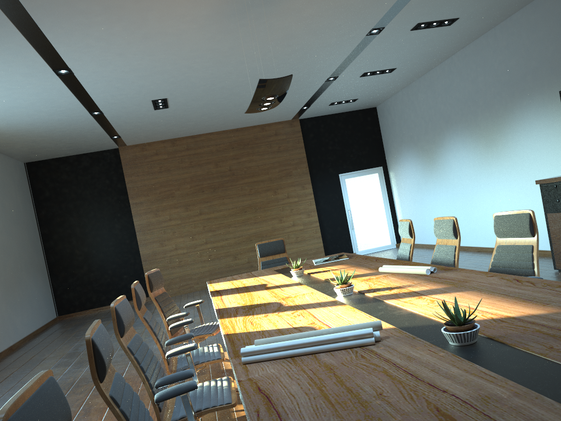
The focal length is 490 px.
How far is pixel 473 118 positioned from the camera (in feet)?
28.6

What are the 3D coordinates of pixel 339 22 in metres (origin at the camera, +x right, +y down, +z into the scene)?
(0.77, -2.71, 6.26)

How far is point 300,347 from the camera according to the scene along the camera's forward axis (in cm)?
217

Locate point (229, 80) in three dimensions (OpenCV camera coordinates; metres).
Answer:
(-0.82, -2.46, 7.83)

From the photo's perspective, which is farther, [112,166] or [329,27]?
[112,166]

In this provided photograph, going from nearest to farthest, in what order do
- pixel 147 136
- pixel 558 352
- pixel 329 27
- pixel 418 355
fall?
pixel 558 352 → pixel 418 355 → pixel 329 27 → pixel 147 136

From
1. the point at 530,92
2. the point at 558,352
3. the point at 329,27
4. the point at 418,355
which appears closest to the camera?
the point at 558,352

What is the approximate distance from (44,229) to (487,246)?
9.56 metres

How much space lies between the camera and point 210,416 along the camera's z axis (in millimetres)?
3766

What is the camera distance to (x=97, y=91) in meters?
7.13

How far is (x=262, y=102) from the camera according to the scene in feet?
15.4

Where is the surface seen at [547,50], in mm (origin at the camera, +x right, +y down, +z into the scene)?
(3728, -2555, 6789)

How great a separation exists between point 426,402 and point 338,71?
25.9 ft

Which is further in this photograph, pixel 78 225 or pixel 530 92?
pixel 78 225

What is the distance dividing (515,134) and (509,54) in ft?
4.04

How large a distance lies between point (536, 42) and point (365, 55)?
2.47 metres

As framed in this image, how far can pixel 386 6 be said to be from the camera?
6.03m

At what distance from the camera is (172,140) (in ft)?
38.1

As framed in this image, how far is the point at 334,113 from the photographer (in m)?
12.5

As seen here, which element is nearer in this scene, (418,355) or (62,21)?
(418,355)

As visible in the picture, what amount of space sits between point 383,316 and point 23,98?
6.37m

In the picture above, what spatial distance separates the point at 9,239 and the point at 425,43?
8.34 m

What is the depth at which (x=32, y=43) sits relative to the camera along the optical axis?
5149mm
